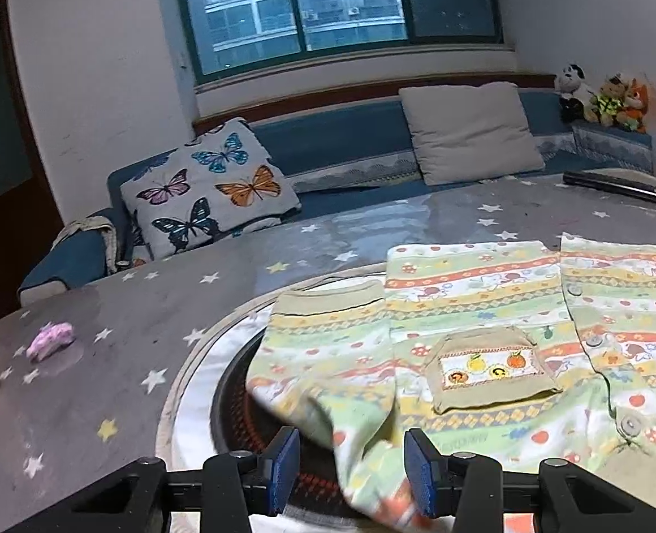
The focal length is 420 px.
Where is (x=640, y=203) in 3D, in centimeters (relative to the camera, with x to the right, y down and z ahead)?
(43.5, -10.9, 47.0)

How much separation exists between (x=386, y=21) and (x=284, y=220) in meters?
1.720

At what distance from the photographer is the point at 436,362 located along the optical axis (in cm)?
26.9

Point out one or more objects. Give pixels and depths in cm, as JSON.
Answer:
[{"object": "small patch pocket", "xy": [491, 369], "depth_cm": 25.4}, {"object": "remote", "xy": [612, 185], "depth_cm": 51.1}, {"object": "desk", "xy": [67, 408], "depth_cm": 30.1}]

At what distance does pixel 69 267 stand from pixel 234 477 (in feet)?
4.724

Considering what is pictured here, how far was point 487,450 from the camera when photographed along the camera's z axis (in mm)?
195

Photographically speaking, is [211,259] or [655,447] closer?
[655,447]

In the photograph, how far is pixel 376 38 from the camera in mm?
2438

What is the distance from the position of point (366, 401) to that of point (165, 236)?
54.93 inches

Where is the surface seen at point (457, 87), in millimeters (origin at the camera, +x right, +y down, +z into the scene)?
(567, -835, 1727)

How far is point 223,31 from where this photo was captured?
7.509 feet

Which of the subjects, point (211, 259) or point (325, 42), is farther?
point (325, 42)

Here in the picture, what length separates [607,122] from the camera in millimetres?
1629

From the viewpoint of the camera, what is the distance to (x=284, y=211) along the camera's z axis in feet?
5.211

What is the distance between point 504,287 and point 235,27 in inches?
102.21

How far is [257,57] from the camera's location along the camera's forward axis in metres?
2.390

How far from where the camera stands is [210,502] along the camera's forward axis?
0.236 feet

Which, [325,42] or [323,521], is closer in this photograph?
[323,521]
